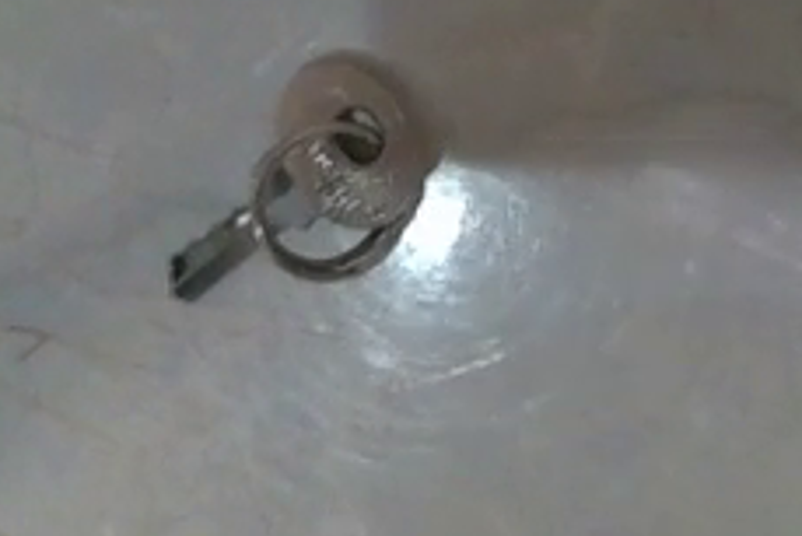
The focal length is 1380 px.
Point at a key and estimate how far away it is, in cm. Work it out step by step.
Position in the image: (299, 194)
Edge pixels: (258, 164), (389, 251)
Size in the image = sqrt((389 - 258)^2 + (251 - 164)^2) = 157 px
Physical size: about 1.5 cm
Depth = focal length * physical size / size in the image = 1380 * 1.5 / 157 = 13.2 cm
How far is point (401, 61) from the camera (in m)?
0.12
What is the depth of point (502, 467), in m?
0.14
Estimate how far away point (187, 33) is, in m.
0.13
